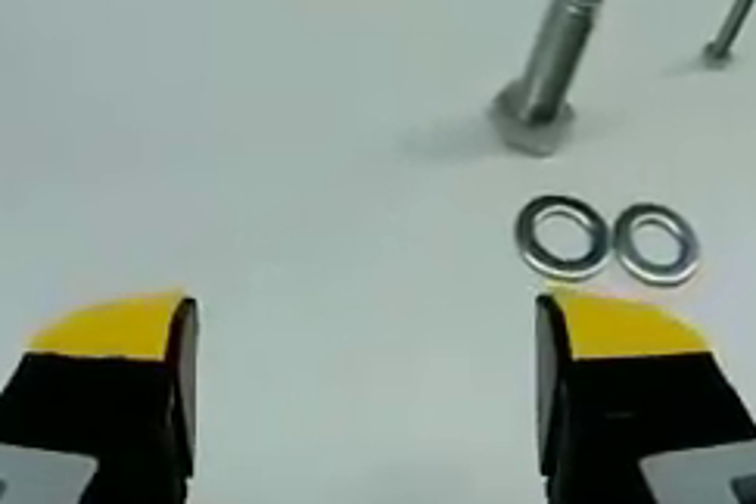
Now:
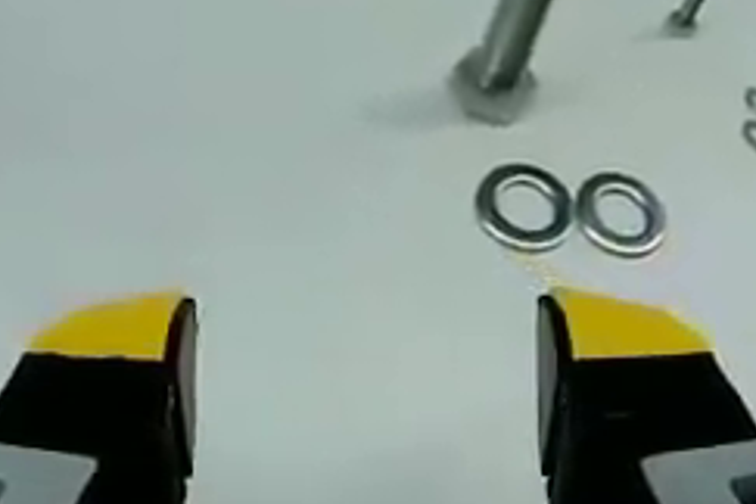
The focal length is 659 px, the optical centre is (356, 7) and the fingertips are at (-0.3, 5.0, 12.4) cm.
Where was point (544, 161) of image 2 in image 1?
[582, 192]
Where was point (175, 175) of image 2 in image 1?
[204, 199]
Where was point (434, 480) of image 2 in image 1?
[444, 499]
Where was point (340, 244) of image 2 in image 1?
[375, 271]
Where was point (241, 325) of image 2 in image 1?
[258, 344]
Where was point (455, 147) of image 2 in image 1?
[494, 179]
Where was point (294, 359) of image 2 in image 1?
[317, 380]
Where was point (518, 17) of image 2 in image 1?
[557, 50]
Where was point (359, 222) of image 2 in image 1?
[395, 250]
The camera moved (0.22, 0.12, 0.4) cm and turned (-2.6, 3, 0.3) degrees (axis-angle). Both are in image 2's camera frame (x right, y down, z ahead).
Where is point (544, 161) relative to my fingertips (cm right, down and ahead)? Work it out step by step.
Match in image 1: (582, 192)
Lens distortion: too large to triangulate
Estimated depth ≈ 23.7 cm
Right of the camera ≈ 7.1 cm
Down from the camera ≈ 5.8 cm
Offset = (right, down, depth) - fingertips = (7.1, 5.8, 23.7) - (-0.3, 5.0, 12.4) = (7.4, 0.8, 11.3) cm
Is that point where the fingertips would close? no
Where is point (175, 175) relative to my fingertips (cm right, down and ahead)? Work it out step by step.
Match in image 1: (204, 199)
Lens distortion: small
Without the rotation = (204, 199) rotated by (2.6, -3, -0.3) degrees = (170, 170)
Disparity in x = 170 - 175 = -5 px, too small to triangulate
Estimated depth ≈ 20.9 cm
Right of the camera ≈ -6.0 cm
Down from the camera ≈ 5.6 cm
Offset = (right, down, depth) - fingertips = (-6.0, 5.6, 20.9) - (-0.3, 5.0, 12.4) = (-5.7, 0.6, 8.5) cm
Is that point where the fingertips would close? no
